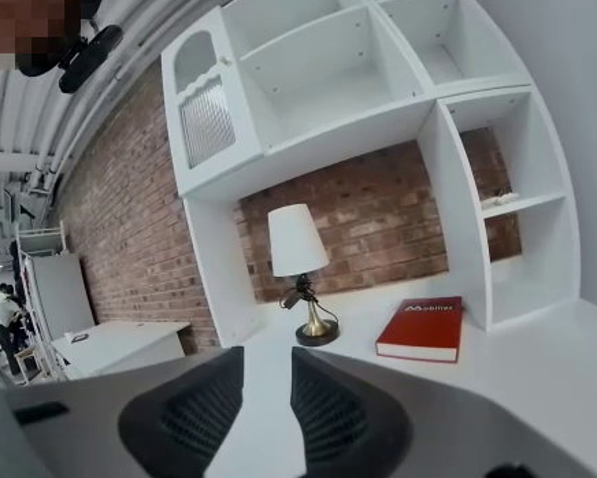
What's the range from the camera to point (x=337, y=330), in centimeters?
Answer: Around 56.1cm.
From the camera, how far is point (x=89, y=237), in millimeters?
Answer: Somewhere near 1458mm.
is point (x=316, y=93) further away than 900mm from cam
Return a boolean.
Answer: false
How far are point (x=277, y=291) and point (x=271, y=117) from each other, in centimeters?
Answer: Approximately 66.4cm.
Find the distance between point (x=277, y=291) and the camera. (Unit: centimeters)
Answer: 85.4cm.
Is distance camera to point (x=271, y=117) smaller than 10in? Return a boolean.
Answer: false
